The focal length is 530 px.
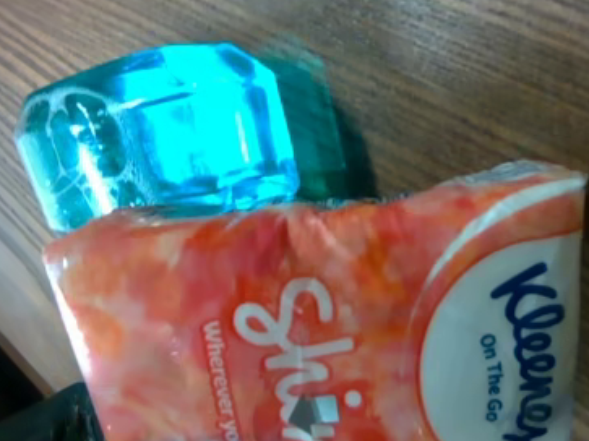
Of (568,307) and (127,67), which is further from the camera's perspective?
(127,67)

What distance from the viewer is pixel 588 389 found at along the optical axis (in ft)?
0.306

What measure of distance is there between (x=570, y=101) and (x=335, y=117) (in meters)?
0.048

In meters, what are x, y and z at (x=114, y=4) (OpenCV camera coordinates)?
(-0.048, -0.059, 0.148)

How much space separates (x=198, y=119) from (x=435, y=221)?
0.183 ft

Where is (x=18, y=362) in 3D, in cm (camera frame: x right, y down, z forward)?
(-16.6, 8.7, 34.2)

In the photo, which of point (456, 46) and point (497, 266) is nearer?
point (497, 266)

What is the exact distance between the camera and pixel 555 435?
0.070 metres

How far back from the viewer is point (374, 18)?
97 millimetres

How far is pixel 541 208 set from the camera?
0.061m

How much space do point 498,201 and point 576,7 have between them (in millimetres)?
36

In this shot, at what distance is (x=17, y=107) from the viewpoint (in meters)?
0.213

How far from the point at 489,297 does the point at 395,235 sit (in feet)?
0.047

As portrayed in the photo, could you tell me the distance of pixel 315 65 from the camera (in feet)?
0.361

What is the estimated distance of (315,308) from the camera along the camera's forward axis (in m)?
0.069

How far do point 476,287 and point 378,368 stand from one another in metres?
0.017

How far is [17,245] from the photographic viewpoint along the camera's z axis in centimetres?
26.7

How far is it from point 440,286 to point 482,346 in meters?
0.010

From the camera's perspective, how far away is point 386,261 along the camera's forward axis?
65 millimetres

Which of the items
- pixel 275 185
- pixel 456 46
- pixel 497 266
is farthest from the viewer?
pixel 275 185

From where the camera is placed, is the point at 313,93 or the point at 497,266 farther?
the point at 313,93

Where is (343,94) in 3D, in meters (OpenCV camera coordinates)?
(0.010, -0.026, 0.108)

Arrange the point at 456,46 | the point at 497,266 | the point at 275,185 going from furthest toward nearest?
the point at 275,185 > the point at 456,46 > the point at 497,266
